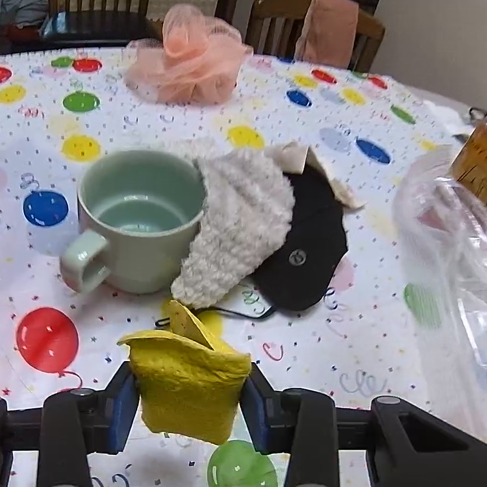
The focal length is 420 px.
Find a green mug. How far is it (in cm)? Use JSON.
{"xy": [141, 202], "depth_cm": 31.8}
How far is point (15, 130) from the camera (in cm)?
40.7
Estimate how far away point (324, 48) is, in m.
1.023
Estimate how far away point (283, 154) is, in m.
0.340
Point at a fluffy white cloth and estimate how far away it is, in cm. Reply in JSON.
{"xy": [247, 215], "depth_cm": 28.6}
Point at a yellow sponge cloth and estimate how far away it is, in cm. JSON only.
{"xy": [191, 377], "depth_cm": 12.5}
